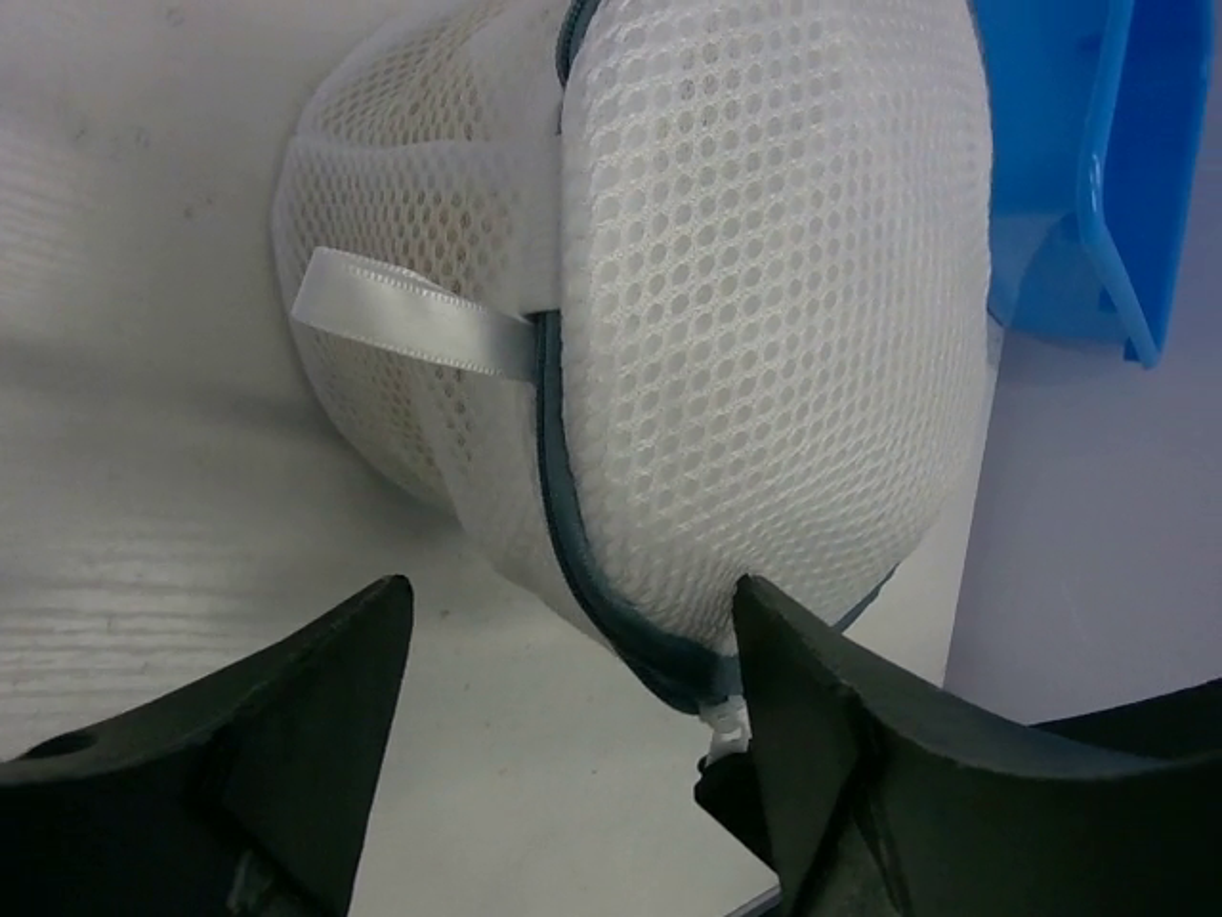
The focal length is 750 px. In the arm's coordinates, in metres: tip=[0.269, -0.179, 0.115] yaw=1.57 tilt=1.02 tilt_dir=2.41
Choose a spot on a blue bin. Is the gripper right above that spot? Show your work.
Blue bin: at (1096, 81)
Spot straight below the gripper: (582, 587)
Offset right in the image ≈ 0.369 m
Offset up in the image ≈ 0.186 m
Image right, in the arm's axes = (cos(yaw), sin(yaw)) = (cos(1.57), sin(1.57)) = (0.001, 1.000)
Image up, in the arm's axes = (-sin(yaw), cos(yaw)) = (-1.000, 0.001)
Move = offset right × image right + offset up × image up = 0.369 × (0.001, 1.000) + 0.186 × (-1.000, 0.001) = (-0.186, 0.369) m
Goal = tip + move = (0.269, -0.179) + (-0.186, 0.369) = (0.083, 0.190) m
Length of the move = √((-0.186)² + 0.369²) = 0.413 m
Lined up (within 0.02 m)? 0.413 ≥ 0.02, so no
